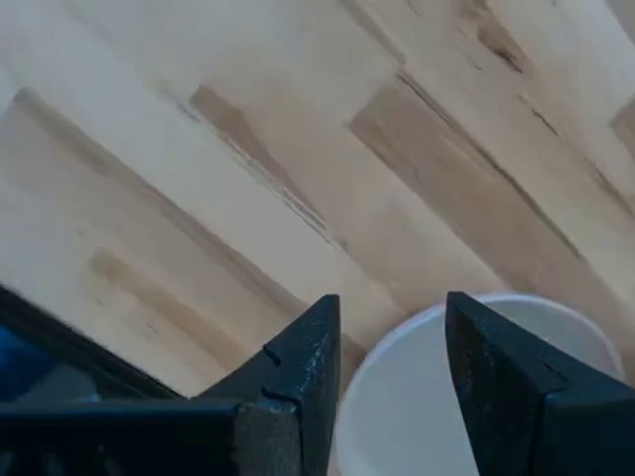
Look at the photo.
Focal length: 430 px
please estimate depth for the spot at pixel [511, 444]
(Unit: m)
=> Maybe 0.068 m.
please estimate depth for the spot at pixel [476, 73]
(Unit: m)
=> Maybe 0.207 m.
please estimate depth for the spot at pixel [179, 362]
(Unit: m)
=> Maybe 0.259 m.
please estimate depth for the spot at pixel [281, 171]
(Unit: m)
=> Maybe 0.222 m.
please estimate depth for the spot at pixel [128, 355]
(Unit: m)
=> Maybe 0.256 m.
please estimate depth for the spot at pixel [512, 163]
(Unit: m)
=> Maybe 0.223 m.
